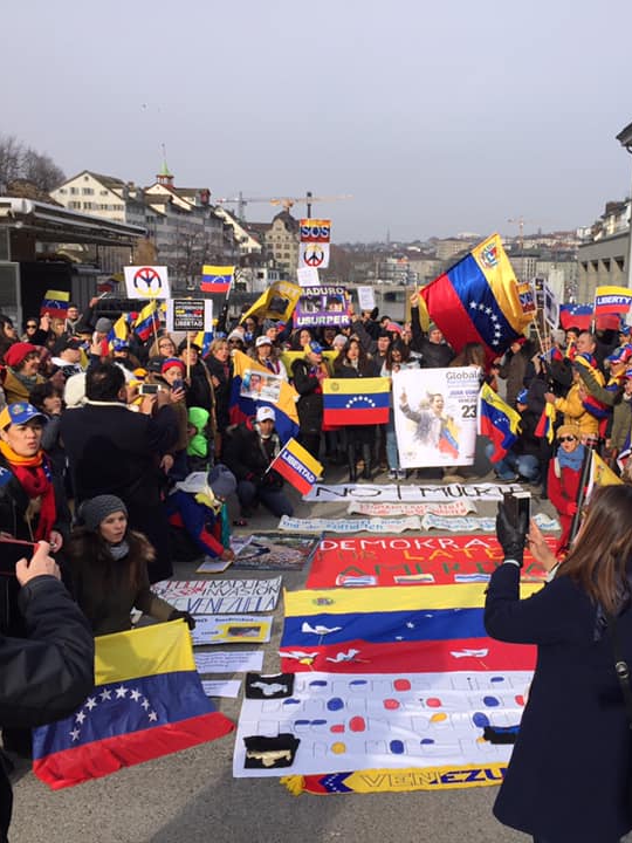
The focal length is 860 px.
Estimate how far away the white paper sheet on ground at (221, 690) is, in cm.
537.5
